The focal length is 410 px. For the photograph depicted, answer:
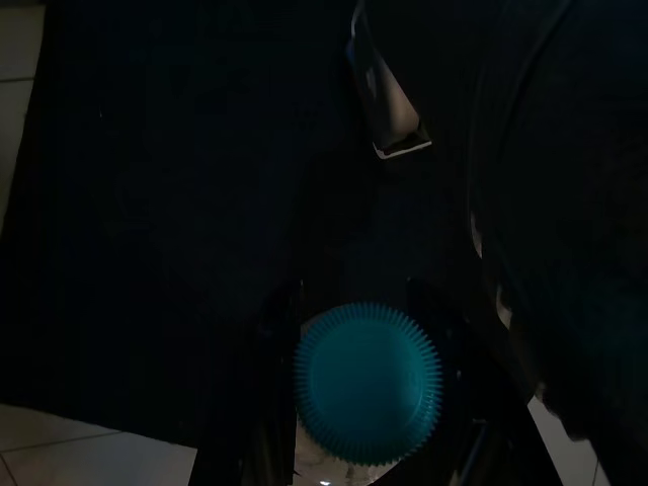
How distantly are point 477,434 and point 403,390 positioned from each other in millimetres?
14

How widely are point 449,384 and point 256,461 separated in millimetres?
35

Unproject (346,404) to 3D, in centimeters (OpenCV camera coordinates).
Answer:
(0.3, 2.9, 7.3)

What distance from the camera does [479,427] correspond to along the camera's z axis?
6.5cm

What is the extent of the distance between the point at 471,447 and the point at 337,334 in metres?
0.029

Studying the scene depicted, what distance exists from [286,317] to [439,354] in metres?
0.031

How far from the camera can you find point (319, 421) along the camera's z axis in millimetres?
73

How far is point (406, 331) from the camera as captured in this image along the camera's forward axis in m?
0.076

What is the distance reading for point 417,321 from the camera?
0.288 feet

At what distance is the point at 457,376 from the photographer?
0.236 feet

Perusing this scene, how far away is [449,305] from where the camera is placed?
89 millimetres

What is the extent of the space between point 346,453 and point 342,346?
18 millimetres

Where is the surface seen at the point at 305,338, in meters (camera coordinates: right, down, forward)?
(-0.005, 0.018, 0.079)

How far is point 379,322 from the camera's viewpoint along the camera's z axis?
78 millimetres

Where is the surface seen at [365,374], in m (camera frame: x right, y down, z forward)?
(0.006, 0.024, 0.074)

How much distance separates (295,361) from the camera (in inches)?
3.06

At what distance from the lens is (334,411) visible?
7.3cm
